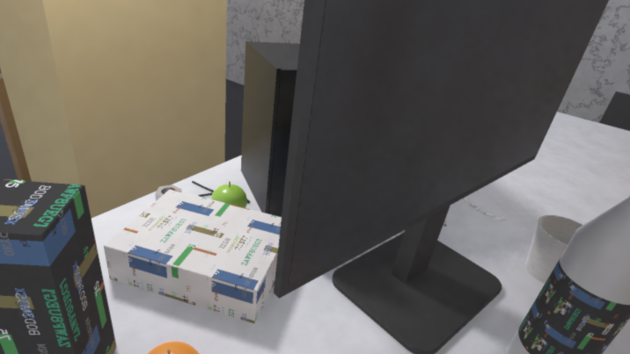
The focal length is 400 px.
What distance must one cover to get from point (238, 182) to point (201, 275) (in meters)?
0.324

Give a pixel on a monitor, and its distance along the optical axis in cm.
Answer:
(421, 126), 36.9 cm

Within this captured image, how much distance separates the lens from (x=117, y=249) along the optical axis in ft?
1.571

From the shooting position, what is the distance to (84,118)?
4.270 feet

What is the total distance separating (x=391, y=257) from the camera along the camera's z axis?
2.003ft

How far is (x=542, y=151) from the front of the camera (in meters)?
1.123

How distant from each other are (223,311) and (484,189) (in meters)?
0.640

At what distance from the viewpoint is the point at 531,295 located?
59.3cm

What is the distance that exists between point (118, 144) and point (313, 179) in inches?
53.78

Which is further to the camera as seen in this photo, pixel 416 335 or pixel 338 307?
pixel 338 307

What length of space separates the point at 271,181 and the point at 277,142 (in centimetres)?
6.9

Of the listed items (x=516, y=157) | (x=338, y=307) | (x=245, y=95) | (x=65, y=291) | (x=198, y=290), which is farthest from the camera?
(x=245, y=95)

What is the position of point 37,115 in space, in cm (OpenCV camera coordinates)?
(-98.8, -21.9, 138.0)

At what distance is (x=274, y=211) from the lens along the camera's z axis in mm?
669

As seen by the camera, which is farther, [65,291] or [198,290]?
[198,290]

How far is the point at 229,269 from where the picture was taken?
47.5cm

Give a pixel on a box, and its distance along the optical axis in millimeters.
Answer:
[38,289], 287 millimeters

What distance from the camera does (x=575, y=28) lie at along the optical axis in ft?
1.729

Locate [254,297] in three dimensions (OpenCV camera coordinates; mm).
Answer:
(-71, 141, 456)
